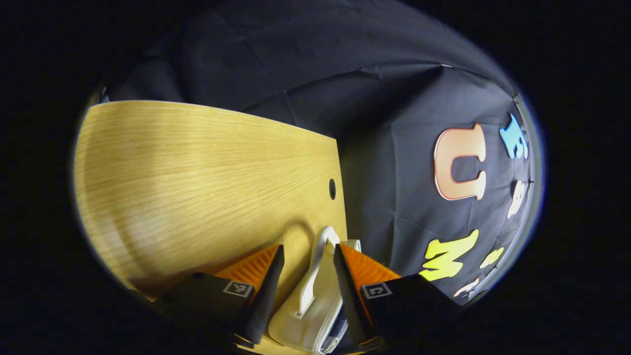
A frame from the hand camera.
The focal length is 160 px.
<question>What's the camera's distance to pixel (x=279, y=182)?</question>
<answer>~17.8 cm.</answer>
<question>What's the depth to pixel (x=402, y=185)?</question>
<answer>~47.0 cm.</answer>
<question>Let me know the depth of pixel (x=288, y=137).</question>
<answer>~20.8 cm.</answer>
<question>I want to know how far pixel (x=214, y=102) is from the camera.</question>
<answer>~45.5 cm.</answer>
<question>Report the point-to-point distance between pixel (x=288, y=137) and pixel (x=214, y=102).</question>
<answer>~51.4 cm.</answer>
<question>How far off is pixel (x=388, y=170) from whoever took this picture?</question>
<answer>~47.8 cm.</answer>
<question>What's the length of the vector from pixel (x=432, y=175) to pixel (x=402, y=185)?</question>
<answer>~12.0 cm.</answer>
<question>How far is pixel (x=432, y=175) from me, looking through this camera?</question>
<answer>~42.7 cm.</answer>
